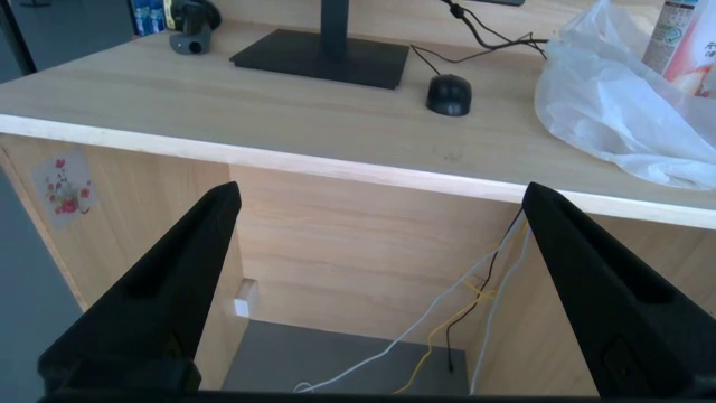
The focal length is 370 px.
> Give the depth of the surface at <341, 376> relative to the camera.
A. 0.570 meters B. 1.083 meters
B.
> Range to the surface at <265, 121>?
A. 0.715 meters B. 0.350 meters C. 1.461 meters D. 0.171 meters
B.
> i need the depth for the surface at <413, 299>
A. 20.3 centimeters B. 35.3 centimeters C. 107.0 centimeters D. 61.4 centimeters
C.
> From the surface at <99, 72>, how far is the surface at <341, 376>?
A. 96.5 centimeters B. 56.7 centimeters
A.
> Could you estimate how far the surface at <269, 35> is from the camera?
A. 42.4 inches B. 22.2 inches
B.
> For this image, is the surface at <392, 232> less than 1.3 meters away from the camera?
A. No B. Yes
B.
